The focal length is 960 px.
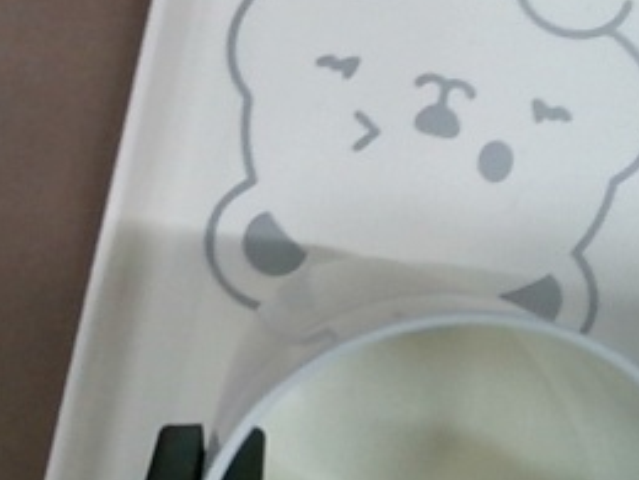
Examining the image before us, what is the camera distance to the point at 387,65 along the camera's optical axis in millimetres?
222

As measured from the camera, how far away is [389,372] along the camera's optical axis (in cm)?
22.2

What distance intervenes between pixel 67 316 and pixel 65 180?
0.104ft

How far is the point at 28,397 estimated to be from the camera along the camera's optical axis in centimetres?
22.4

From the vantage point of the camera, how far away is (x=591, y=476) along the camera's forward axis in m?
0.189

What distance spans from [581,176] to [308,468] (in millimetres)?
93

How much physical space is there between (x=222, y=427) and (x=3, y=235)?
0.082 m

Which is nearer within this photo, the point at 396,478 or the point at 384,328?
the point at 384,328

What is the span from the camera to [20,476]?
0.739 feet

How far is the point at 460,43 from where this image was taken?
223 mm

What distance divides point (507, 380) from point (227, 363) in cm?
6.3

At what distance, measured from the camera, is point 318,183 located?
0.223 meters

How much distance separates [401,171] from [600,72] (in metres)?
0.053

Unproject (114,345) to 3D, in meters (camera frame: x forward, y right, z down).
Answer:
(0.220, -0.048, 0.024)

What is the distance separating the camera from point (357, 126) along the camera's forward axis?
0.222 m

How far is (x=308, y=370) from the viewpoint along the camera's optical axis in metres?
0.148

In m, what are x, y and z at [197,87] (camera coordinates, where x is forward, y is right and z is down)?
(0.218, -0.028, -0.035)

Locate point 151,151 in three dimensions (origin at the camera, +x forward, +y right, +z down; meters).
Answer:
(0.217, -0.039, -0.021)
